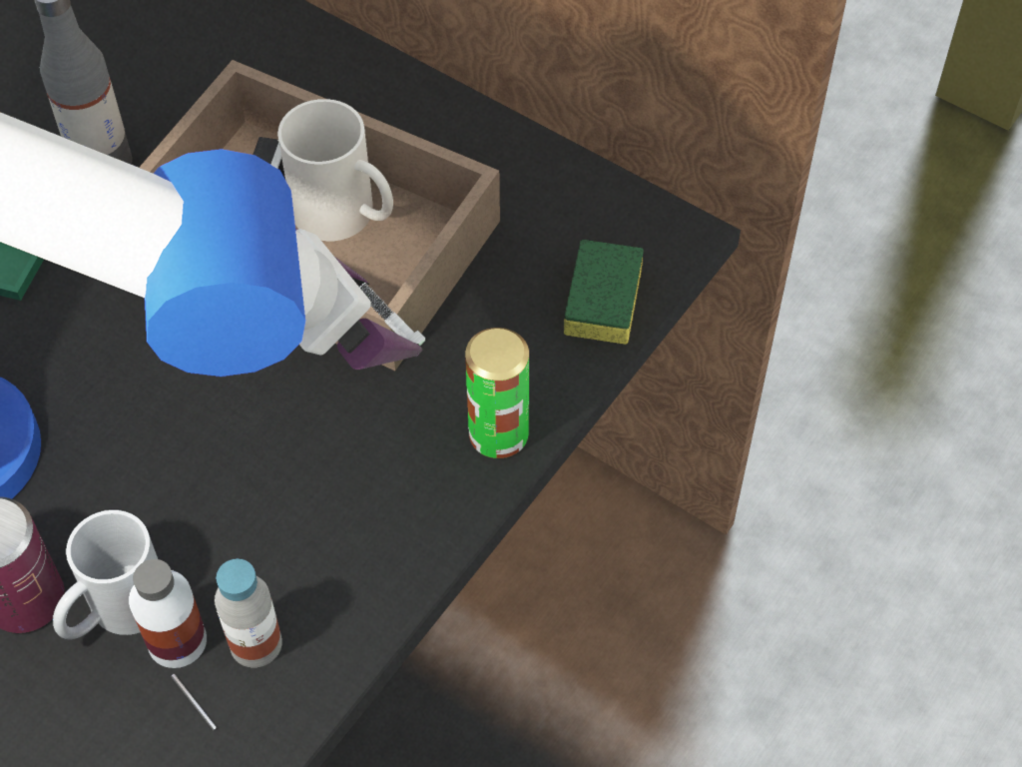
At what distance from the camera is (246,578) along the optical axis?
1325mm

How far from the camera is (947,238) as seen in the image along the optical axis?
103.68 inches

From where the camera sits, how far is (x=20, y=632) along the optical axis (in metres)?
1.428

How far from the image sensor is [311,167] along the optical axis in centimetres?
156.8

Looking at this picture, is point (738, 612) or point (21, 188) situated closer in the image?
point (21, 188)

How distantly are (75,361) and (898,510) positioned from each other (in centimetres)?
123.9

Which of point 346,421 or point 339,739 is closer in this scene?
point 339,739

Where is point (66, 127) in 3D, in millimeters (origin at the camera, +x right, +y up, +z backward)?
(-423, 244, -1636)

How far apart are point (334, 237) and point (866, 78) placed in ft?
4.699

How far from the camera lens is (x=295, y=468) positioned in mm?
1521

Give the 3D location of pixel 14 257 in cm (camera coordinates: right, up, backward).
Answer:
(-47.7, 12.1, -164.9)

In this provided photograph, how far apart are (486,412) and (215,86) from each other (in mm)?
463

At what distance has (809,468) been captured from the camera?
2.409 m

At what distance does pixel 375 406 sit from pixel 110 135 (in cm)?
38.4

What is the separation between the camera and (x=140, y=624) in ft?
4.464

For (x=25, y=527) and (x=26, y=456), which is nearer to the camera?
(x=25, y=527)

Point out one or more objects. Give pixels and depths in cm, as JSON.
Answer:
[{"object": "mug", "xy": [333, 184], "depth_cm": 159.0}]

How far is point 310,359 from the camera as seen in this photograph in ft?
5.203
